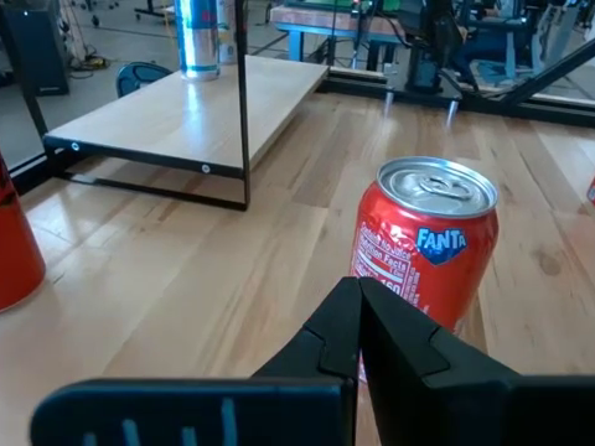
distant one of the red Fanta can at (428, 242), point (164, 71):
point (164, 71)
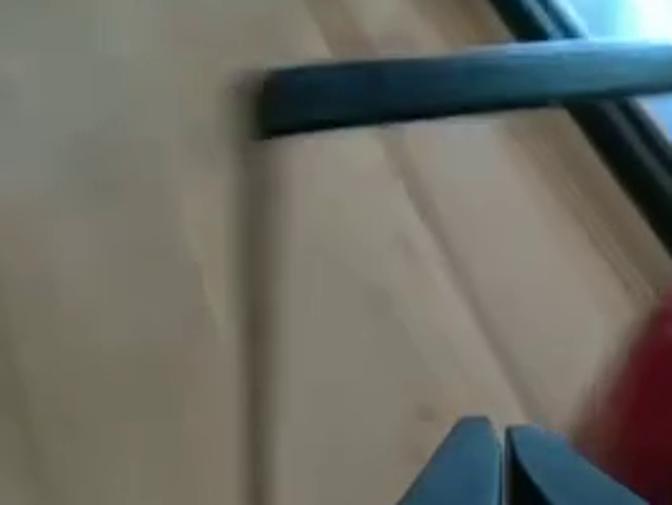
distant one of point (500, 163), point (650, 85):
point (500, 163)
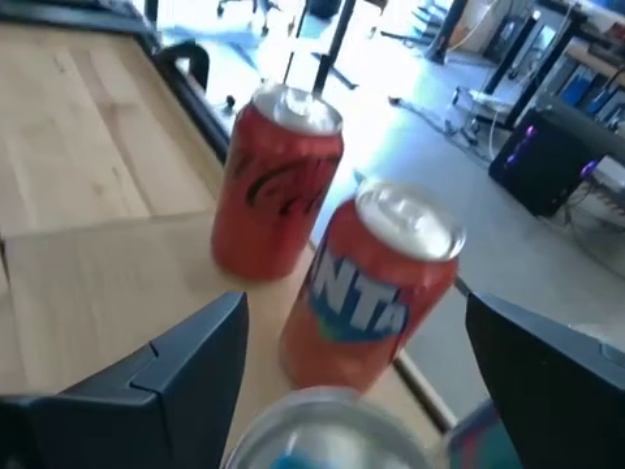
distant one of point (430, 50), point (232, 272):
point (430, 50)
